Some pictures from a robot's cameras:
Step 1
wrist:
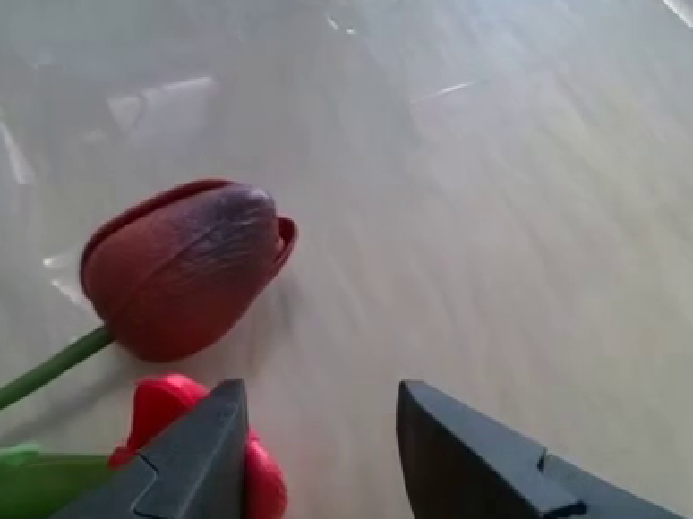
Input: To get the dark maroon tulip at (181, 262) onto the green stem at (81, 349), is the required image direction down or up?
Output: down
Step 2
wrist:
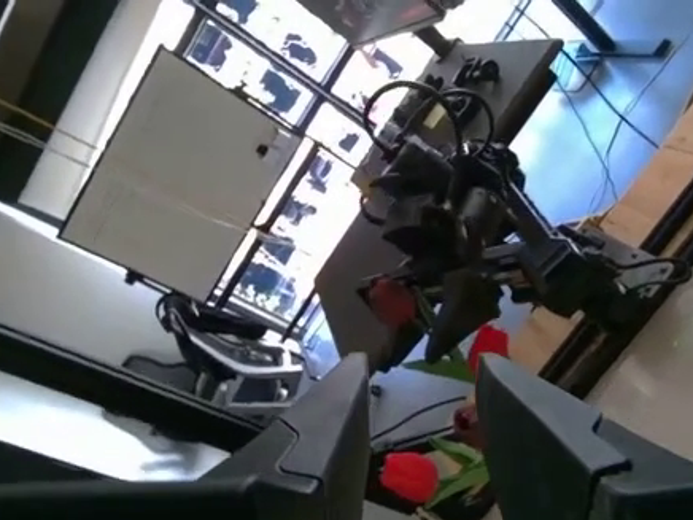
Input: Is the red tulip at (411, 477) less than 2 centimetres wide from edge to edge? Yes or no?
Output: no
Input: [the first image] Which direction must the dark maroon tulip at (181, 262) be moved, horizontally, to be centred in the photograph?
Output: right
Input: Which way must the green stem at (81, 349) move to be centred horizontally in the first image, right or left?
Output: right
